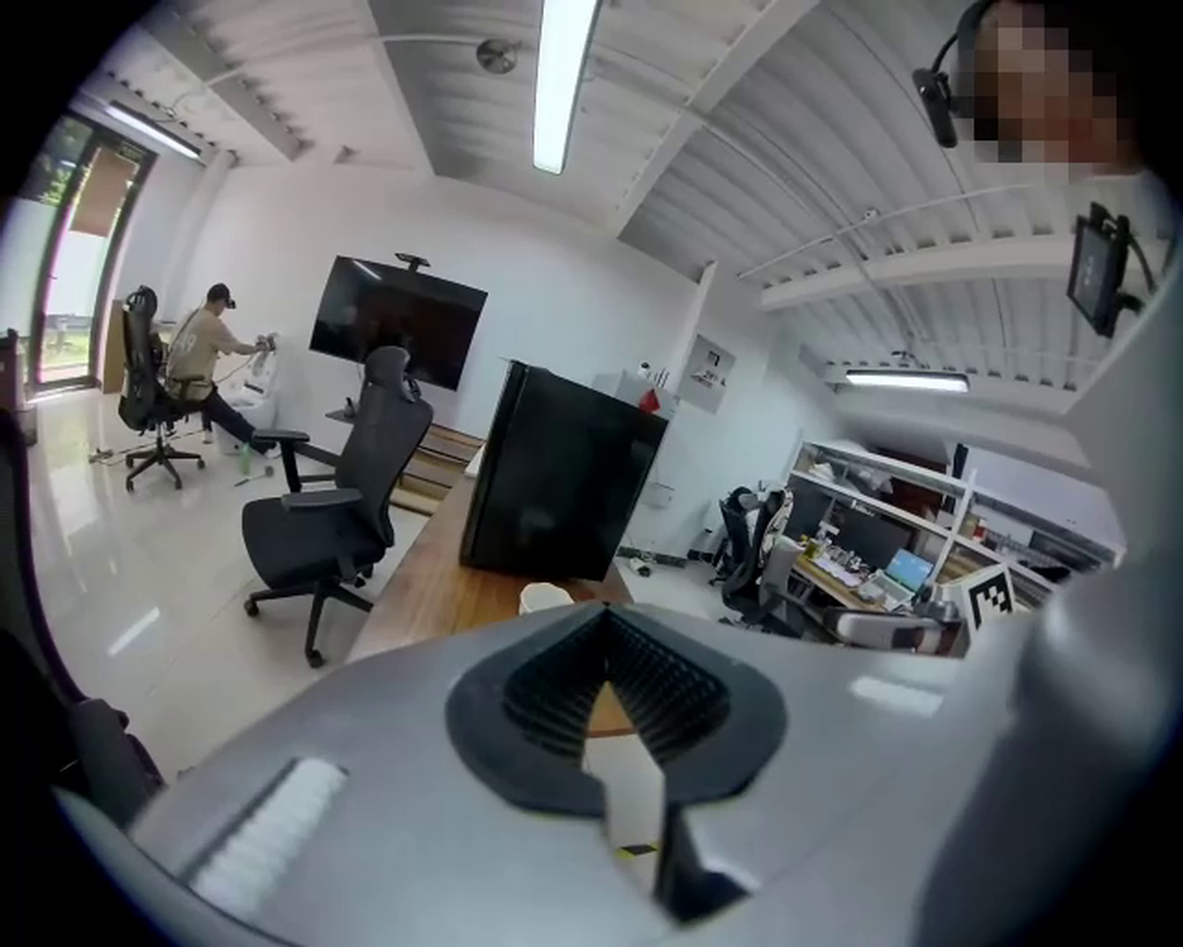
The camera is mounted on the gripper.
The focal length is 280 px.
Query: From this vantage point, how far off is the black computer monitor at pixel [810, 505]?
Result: From the look of it, the black computer monitor at pixel [810, 505] is 113.8 in from the camera.
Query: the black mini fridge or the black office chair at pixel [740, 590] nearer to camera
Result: The nearer to the camera, of the black mini fridge and the black office chair at pixel [740, 590], is the black mini fridge.
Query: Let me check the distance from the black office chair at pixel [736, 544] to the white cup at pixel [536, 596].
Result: The vector from the black office chair at pixel [736, 544] to the white cup at pixel [536, 596] has a length of 95.4 in.
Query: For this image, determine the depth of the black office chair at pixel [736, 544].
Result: The estimated depth of the black office chair at pixel [736, 544] from the camera is 94.9 in.
